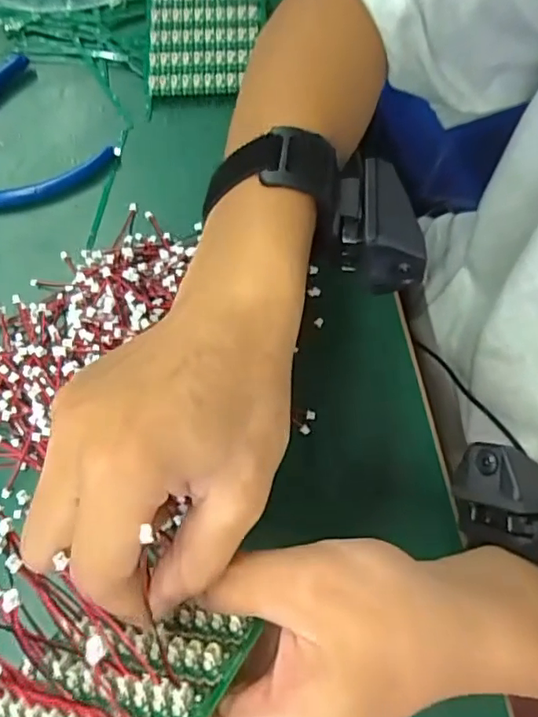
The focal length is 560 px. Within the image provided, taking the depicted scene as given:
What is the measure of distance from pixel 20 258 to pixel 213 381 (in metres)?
0.215

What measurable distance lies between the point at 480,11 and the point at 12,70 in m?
0.294

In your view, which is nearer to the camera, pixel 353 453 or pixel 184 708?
pixel 184 708

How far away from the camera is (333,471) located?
35.1 cm

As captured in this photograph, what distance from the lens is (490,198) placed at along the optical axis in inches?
14.21

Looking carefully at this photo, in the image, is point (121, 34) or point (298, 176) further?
point (121, 34)

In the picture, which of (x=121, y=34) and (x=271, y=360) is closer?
(x=271, y=360)

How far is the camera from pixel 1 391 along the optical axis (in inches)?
12.29

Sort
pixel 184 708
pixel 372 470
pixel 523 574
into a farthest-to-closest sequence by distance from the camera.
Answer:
pixel 372 470, pixel 523 574, pixel 184 708

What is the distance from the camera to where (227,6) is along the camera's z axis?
0.360 m

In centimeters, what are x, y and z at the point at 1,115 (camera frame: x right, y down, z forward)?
(-18.3, -16.6, 35.6)

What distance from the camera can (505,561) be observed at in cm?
26.3

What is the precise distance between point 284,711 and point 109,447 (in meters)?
0.098

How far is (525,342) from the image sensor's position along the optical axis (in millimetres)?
358

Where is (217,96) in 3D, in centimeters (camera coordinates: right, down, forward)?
(-3.4, -17.7, 35.5)

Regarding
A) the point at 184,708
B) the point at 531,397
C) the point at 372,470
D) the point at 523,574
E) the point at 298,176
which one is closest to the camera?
the point at 184,708

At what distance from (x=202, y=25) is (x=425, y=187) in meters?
0.417

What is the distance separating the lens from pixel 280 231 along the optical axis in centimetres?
21.3

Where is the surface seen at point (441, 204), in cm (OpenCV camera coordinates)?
(22.9, -20.6, 73.0)

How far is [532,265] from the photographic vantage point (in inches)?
12.30

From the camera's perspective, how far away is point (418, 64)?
0.289 meters

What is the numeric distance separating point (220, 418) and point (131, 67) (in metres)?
0.298

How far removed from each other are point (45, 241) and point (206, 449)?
0.223 metres
